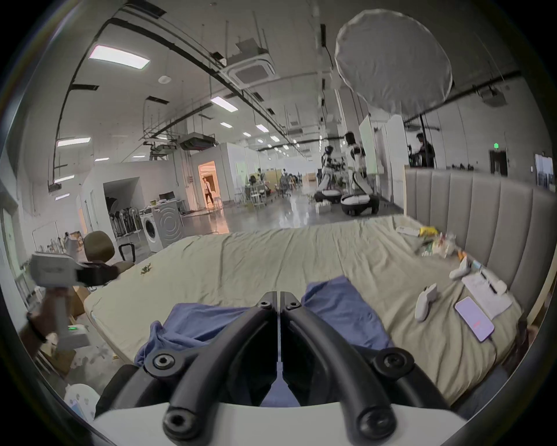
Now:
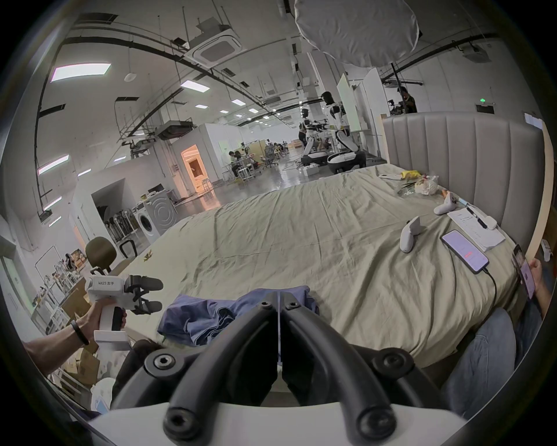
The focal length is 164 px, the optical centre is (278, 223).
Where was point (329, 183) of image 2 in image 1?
[345, 230]
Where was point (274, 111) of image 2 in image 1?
[294, 143]
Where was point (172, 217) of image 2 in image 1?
[177, 229]
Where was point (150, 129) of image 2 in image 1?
[173, 136]
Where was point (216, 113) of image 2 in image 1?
[239, 134]
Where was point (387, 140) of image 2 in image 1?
[407, 192]
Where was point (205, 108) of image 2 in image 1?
[229, 127]
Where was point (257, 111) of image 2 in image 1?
[278, 139]
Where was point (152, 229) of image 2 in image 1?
[155, 236]
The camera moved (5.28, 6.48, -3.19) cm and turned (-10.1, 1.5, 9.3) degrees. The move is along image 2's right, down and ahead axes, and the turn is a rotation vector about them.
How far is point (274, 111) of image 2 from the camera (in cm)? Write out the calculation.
Match in image 1: (294, 143)
Lens distortion: too large to triangulate
Depth by eye ≈ 660.6 cm
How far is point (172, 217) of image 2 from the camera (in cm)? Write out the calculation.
Match in image 1: (177, 229)
Lens distortion: too large to triangulate
Depth by eye ≈ 268.7 cm
